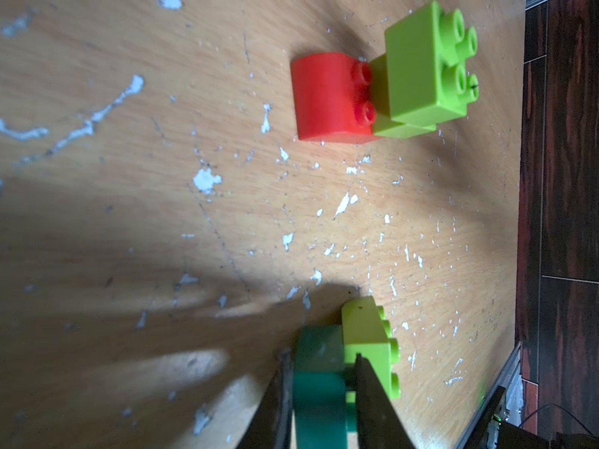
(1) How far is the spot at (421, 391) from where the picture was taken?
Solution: Around 20.8 centimeters.
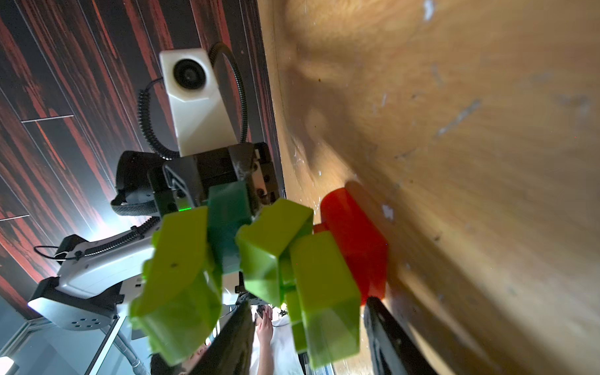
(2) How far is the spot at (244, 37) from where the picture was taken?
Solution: Around 59.5 centimeters.
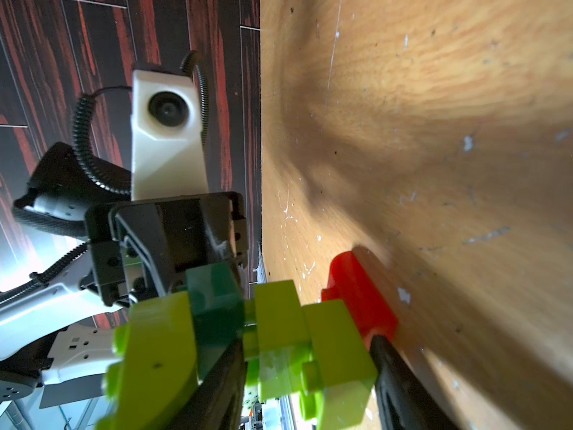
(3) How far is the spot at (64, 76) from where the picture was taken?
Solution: Around 57.1 centimeters.
